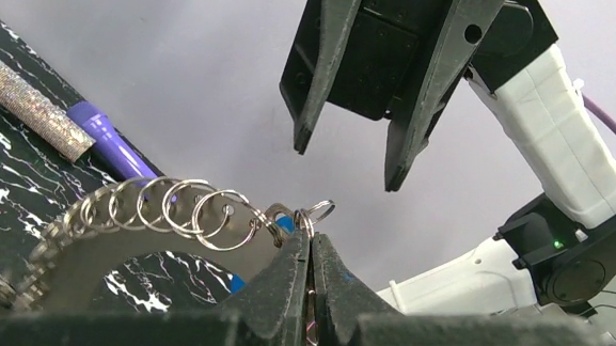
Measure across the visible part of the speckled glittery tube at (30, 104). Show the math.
Real size: about 3.8 cm
Endpoints: (19, 118), (39, 93)
Apparent size = sqrt((39 - 19)^2 + (118 - 93)^2) = 32 px
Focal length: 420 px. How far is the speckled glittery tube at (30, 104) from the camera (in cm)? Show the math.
Distance from the camera = focal length * real size / apparent size = 420 * 3.8 / 32 = 49.9 cm
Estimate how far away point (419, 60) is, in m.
0.20
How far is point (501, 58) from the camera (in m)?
0.29
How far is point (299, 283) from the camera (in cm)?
9.7
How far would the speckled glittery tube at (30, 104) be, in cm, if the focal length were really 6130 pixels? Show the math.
Distance from the camera = focal length * real size / apparent size = 6130 * 3.8 / 32 = 727.9 cm
